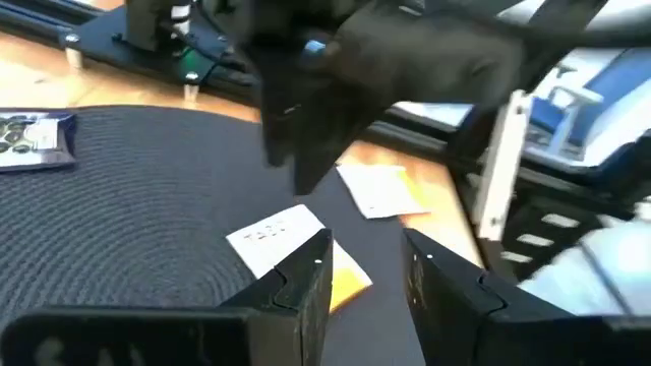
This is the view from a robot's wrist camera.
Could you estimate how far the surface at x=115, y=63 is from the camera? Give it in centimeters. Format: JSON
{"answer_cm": 30.1}
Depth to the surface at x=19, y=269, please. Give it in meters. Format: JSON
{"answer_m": 0.173}
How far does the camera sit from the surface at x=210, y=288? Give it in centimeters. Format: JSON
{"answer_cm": 20.0}
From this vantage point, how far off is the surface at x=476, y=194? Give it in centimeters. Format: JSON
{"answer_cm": 36.6}
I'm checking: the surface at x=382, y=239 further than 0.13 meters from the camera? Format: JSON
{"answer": true}
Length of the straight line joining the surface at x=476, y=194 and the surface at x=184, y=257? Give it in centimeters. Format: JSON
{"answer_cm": 30.3}
